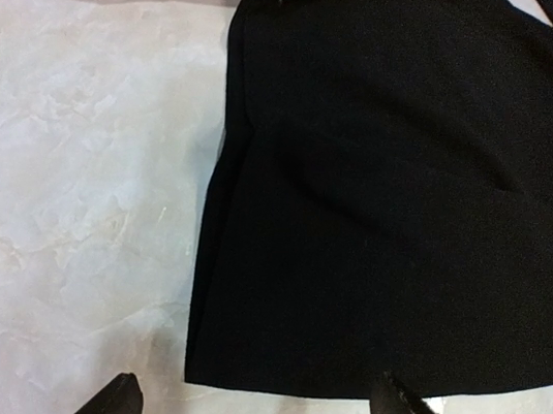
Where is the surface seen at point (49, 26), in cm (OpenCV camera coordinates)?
(-14.3, -11.8, 17.2)

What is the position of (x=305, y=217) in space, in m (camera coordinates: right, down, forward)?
(0.014, 0.005, 0.166)

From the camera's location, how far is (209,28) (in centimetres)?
19.3

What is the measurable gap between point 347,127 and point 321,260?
0.242 feet

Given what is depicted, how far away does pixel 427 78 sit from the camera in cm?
21.1

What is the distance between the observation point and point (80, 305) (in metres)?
0.14

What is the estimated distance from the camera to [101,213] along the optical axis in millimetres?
149

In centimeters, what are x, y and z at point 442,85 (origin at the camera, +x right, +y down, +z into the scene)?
(11.4, -8.3, 21.3)

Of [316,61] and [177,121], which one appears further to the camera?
[316,61]

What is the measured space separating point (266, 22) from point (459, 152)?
144 millimetres

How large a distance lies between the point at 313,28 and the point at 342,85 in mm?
46

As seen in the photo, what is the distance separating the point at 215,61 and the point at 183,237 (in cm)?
10.2

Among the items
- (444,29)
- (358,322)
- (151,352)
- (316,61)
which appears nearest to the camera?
(151,352)

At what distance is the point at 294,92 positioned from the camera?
18.5 cm

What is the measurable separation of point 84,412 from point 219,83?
16.6cm

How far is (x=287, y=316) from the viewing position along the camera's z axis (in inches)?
5.96

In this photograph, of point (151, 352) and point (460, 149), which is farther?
point (460, 149)

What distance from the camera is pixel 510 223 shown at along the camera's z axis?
193 mm

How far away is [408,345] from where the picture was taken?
15.9 centimetres

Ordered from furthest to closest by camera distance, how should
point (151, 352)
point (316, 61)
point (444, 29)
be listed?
point (444, 29), point (316, 61), point (151, 352)

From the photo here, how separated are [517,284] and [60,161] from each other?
27.0cm

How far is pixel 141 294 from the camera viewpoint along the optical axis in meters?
0.14

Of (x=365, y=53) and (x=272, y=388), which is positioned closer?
(x=272, y=388)
